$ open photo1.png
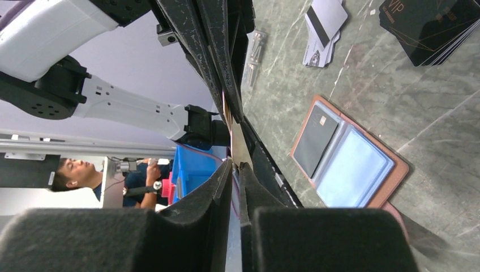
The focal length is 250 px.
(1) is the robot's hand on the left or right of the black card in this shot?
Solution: left
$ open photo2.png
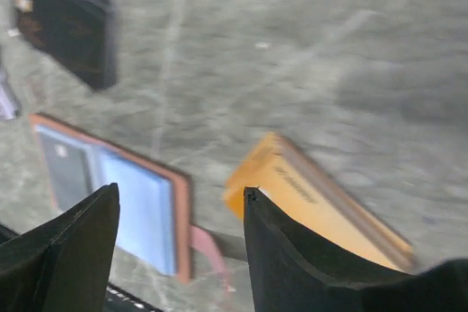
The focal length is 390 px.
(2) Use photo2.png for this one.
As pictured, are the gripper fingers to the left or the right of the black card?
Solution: right
